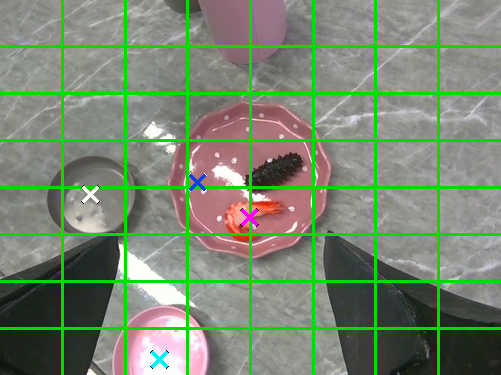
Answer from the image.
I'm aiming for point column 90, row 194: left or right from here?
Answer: left
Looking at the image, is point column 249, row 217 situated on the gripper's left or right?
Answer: right
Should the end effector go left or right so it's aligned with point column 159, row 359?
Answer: left
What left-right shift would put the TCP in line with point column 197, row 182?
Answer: left by 4.1 cm
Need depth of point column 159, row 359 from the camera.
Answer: 41.8 cm
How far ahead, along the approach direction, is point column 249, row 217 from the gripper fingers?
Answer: 17.7 cm
